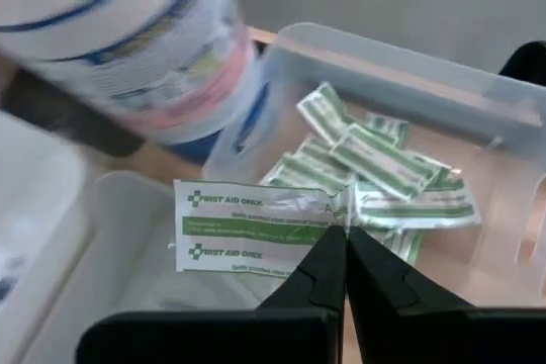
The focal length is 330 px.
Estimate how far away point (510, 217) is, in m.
0.237
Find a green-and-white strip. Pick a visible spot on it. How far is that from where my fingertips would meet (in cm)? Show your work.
Where the fingertips would meet: at (348, 237), depth ≈ 10.9 cm
Green-and-white strip: at (401, 173), depth ≈ 23.7 cm
Ahead = object depth - fingertip depth = 23.7 - 10.9 = 12.8 cm
Right of the fingertips ≈ 5.1 cm
Down from the fingertips ≈ -2.5 cm
Straight-line distance = √(ahead² + right² + down²) = √(12.8² + 5.1² + (-2.5)²) = 14.0 cm
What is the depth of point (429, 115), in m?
0.259
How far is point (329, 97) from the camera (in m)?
0.271
